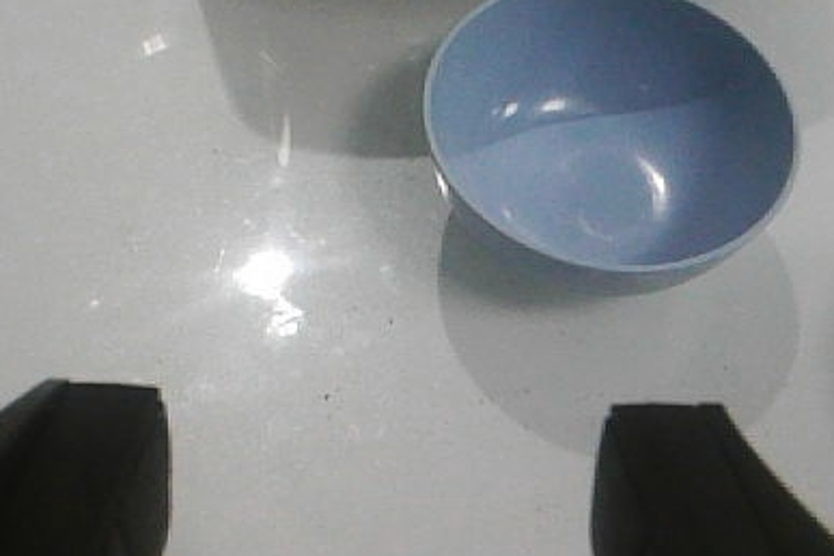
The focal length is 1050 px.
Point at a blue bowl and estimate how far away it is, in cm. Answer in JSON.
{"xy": [608, 130], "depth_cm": 43.8}
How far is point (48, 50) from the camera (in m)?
0.465
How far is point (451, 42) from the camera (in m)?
0.395
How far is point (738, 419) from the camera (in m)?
0.378
